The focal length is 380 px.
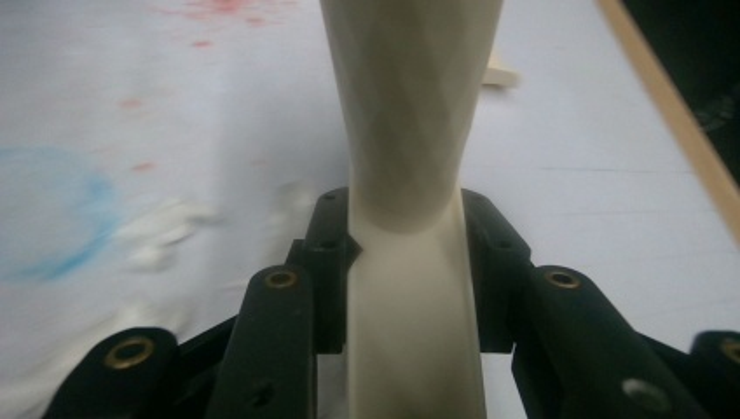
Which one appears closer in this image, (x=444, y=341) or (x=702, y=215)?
(x=444, y=341)

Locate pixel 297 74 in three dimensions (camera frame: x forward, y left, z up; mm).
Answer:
(185, 35, 66)

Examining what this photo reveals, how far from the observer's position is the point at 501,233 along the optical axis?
86 millimetres

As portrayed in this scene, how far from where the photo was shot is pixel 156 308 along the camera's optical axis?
0.121 meters

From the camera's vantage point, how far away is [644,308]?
0.663ft

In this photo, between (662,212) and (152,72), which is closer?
(152,72)

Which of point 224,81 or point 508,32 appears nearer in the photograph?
point 224,81

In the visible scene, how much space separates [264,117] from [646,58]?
1.333ft

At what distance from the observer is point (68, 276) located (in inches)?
4.60

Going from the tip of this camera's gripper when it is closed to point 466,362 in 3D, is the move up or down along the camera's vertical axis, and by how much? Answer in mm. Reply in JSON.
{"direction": "down", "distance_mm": 23}

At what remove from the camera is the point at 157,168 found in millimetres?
141

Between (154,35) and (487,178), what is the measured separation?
0.172m

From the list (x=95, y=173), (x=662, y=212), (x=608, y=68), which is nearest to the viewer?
(x=95, y=173)

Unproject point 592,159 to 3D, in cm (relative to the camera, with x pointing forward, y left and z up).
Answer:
(24.3, -14.4, 3.2)

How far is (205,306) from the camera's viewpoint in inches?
4.97

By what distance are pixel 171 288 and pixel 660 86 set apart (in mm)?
444

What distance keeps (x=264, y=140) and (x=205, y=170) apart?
28 millimetres

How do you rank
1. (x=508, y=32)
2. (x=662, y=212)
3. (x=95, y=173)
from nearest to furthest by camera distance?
(x=95, y=173) → (x=662, y=212) → (x=508, y=32)

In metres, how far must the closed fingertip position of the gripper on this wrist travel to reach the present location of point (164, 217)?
0.084

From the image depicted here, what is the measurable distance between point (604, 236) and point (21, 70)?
0.281 metres

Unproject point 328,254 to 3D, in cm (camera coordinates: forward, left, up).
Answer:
(7.9, 0.8, -0.9)

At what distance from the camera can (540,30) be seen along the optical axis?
29.1cm

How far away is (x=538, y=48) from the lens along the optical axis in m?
0.280

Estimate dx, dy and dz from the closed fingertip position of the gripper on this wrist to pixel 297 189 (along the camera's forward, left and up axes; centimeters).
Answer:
(4.6, 3.9, 1.5)

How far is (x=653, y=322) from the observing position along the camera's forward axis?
0.656 ft

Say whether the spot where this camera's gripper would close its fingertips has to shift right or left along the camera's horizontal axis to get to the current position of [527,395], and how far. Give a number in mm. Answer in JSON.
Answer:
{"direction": "right", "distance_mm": 21}

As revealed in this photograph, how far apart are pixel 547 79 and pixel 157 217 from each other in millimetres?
257
